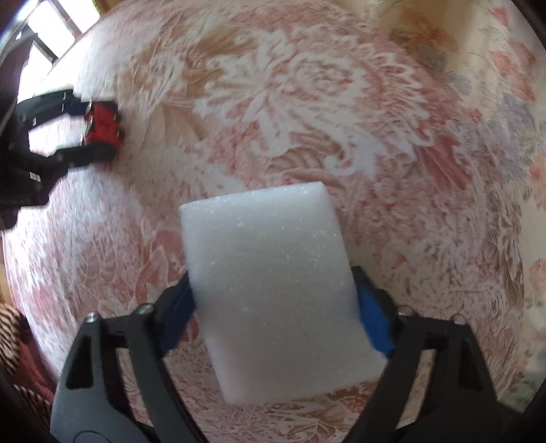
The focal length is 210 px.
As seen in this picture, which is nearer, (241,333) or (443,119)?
(241,333)

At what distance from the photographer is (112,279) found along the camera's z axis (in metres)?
0.161

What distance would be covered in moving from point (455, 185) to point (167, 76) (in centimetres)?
37.4

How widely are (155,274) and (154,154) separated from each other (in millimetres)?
117

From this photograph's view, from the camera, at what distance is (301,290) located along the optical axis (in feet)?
0.307

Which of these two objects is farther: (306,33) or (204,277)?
(306,33)

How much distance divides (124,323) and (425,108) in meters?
0.332

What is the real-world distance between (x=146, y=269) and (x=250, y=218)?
13.5 centimetres

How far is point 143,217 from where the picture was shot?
17.0cm

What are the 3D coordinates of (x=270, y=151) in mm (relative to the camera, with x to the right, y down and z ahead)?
(-5, -55, 179)

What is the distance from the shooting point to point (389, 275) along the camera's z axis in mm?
162

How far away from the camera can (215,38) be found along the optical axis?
0.677 ft

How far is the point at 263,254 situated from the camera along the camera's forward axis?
96 millimetres

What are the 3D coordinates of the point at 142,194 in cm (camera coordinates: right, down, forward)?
(-13.0, -1.8, 17.3)

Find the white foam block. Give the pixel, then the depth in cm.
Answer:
(276, 290), 9.3 cm

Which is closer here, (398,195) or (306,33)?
(398,195)

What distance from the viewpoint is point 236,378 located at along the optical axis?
3.19 inches

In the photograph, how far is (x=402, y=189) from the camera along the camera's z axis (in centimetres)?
17.4
